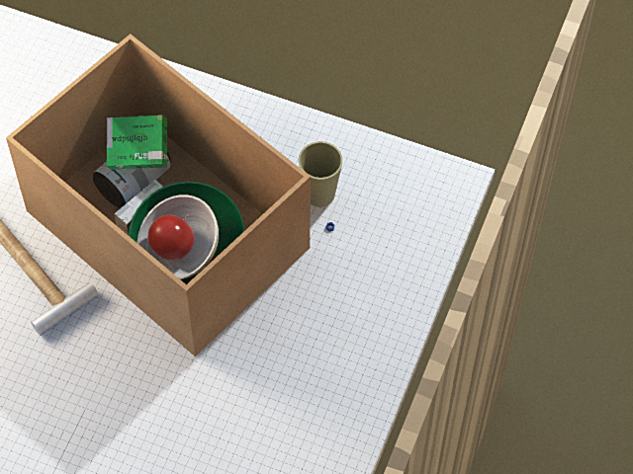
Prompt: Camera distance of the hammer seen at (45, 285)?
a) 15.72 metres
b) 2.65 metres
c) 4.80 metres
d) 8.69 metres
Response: b

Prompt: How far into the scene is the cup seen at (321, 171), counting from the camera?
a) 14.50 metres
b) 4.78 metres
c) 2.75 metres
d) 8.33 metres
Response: c

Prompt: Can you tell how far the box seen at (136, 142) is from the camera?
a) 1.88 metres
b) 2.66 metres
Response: b

